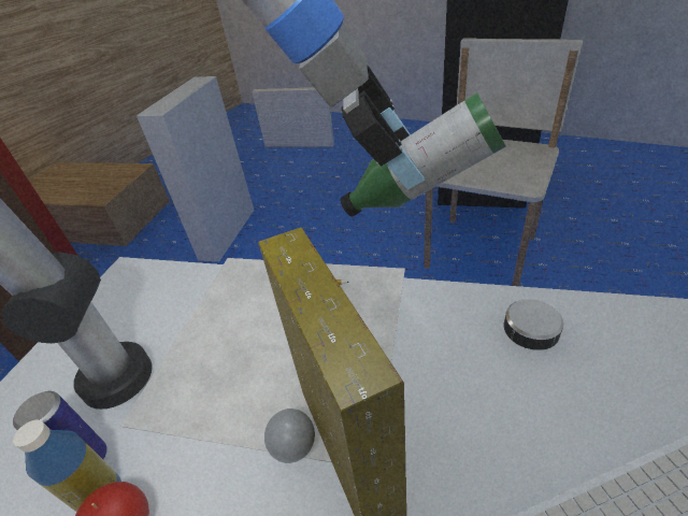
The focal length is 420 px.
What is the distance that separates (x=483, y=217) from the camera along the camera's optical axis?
2.144 meters

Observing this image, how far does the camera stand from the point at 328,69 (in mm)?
397

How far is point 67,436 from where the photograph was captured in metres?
0.485

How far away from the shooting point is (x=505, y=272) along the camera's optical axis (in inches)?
71.70

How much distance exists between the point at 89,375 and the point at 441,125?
2.016ft

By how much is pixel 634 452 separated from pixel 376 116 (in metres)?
0.522

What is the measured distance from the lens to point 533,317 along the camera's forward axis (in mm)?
664

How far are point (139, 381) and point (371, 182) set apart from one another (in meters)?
0.485

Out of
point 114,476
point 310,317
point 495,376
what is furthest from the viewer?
point 495,376

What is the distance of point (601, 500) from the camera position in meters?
0.476

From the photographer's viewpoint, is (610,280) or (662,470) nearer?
(662,470)

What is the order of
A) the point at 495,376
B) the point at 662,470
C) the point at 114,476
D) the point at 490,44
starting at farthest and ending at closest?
the point at 490,44 → the point at 495,376 → the point at 114,476 → the point at 662,470

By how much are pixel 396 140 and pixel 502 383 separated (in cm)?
40.1

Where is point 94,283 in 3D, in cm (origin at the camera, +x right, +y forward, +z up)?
(-35.6, 59.7, -3.6)

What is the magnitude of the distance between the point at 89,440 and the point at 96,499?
4.17 inches

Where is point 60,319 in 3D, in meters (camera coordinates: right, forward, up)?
(-0.364, 0.538, -0.079)

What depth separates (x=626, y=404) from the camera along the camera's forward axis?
22.67 inches

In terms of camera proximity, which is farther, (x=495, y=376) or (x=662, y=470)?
(x=495, y=376)

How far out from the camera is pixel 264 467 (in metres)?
0.562

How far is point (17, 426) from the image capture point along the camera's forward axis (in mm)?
496

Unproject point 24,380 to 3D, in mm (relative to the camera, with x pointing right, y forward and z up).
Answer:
(-549, 719, -209)

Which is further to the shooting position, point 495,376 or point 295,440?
point 495,376

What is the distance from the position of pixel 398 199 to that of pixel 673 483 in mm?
457
